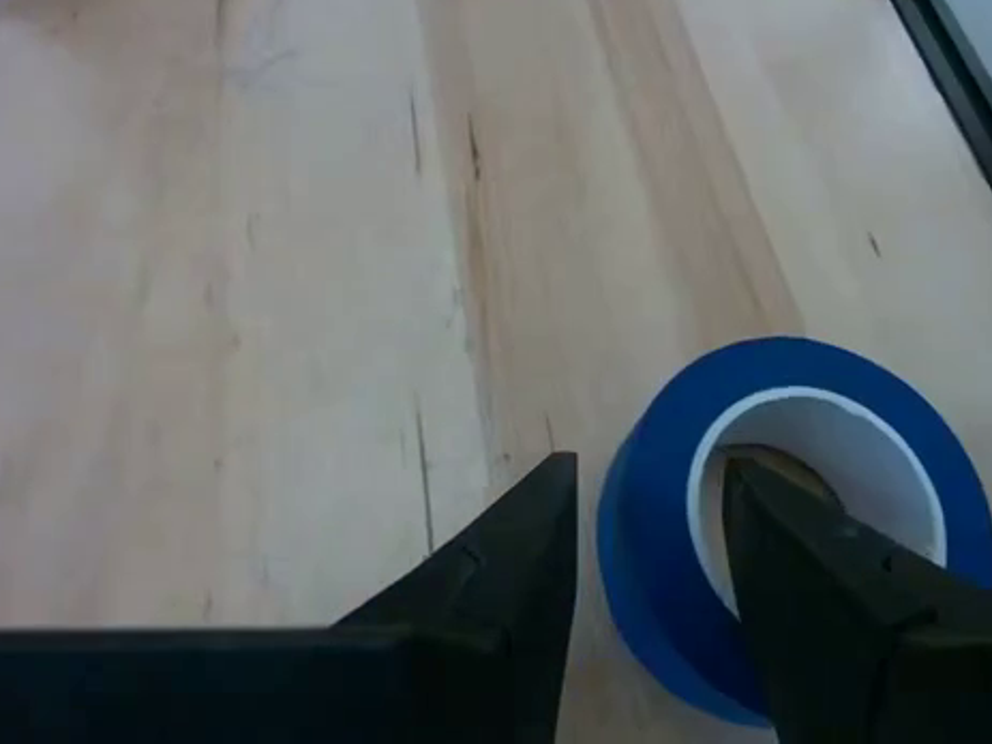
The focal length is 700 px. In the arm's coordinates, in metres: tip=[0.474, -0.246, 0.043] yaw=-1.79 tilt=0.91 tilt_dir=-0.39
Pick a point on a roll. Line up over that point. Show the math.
Roll: at (838, 369)
Going straight down, the gripper lands at: (653, 484)
Gap right in the picture ~ 0.031 m
Gap up in the picture ~ 0.020 m
Picture right, in the arm's axes = (cos(yaw), sin(yaw)) = (cos(-1.79), sin(-1.79)) = (-0.217, -0.976)
Picture up, in the arm's axes = (-sin(yaw), cos(yaw)) = (0.976, -0.217)
Move = gap right * picture right + gap up * picture up = 0.031 * (-0.217, -0.976) + 0.020 * (0.976, -0.217) = (0.013, -0.035) m
Goal = tip + move = (0.474, -0.246) + (0.013, -0.035) = (0.487, -0.281) m
Distance to move = sqrt(0.013**2 + (-0.035)**2) = 0.037 m
Already lined up (within 0.02 m)? 0.037 >= 0.02, so no
